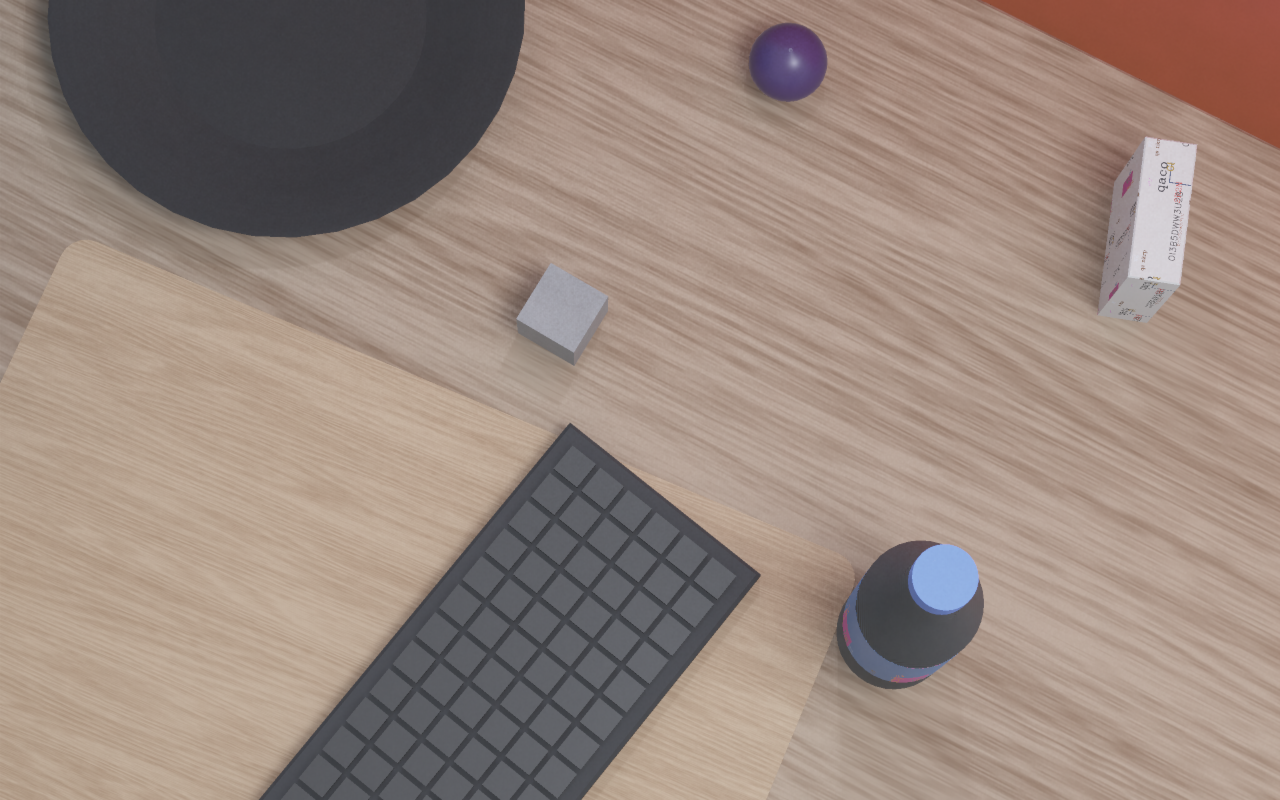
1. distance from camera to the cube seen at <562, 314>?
4.9 ft
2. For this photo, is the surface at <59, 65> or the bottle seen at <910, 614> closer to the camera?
the bottle seen at <910, 614>
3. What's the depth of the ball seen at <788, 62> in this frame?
5.0 ft
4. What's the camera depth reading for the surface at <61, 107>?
5.1 ft
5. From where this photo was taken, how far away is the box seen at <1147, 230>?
4.8 ft
